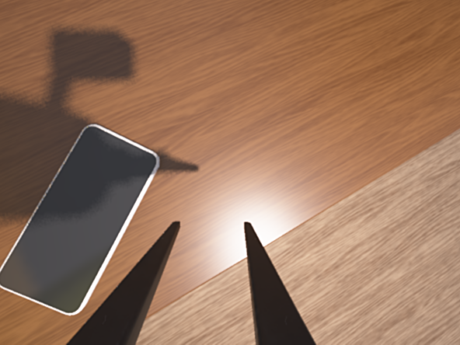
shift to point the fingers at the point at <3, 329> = 18.5 centimeters to the left; 12.0 centimeters down
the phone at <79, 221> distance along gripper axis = 6.3 centimeters
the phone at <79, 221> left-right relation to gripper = Left
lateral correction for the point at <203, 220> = 1.6 centimeters to the left
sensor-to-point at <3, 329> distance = 19.4 centimeters
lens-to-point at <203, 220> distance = 22.4 centimeters
